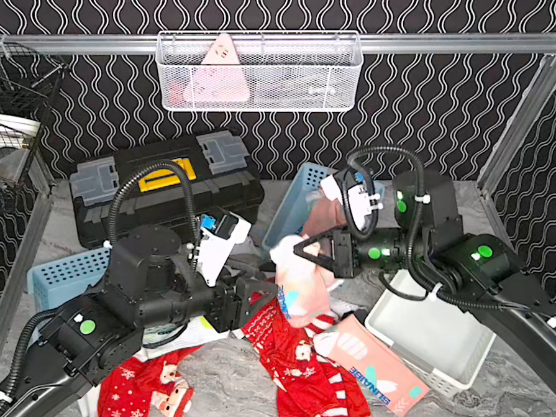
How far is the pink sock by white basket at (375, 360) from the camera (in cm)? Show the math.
Actual span ~ 9.6 cm
Edges: (360, 380), (390, 341)
Span in pixels = sqrt((390 - 360)**2 + (380 - 341)**2) = 49 px
Focal length ~ 460 px
Depth = focal length * actual span / span in pixels = 460 * 9.6 / 49 = 90.1 cm
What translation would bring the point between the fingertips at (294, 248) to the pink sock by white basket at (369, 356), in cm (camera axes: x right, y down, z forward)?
16.1, 20.7, 17.4
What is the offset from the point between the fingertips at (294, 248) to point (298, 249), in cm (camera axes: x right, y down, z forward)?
0.5, 0.1, -0.9
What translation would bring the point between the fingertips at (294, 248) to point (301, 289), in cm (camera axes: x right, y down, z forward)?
1.5, 6.5, 2.8
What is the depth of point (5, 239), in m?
1.085
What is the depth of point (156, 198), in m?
0.971
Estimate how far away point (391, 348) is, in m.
0.858
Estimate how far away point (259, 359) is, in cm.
91.8
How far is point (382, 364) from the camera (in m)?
0.866
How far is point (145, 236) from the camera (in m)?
0.505
